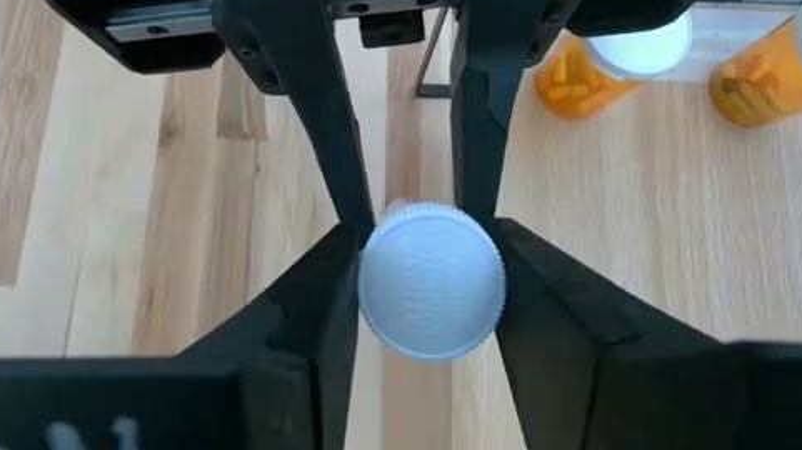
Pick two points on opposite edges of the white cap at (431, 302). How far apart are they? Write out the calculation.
True size: about 2.6 cm
Edge pixels: (431, 204), (431, 359)
Size in the image = 359 - 204 = 155 px
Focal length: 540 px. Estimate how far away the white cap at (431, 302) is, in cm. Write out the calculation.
Distance from the camera = focal length * true size / size in the image = 540 * 2.6 / 155 = 9.1 cm
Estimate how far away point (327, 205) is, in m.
0.405
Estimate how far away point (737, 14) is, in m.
0.293
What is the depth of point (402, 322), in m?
0.092
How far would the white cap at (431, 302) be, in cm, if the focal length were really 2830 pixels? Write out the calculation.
Distance from the camera = focal length * true size / size in the image = 2830 * 2.6 / 155 = 47.5 cm
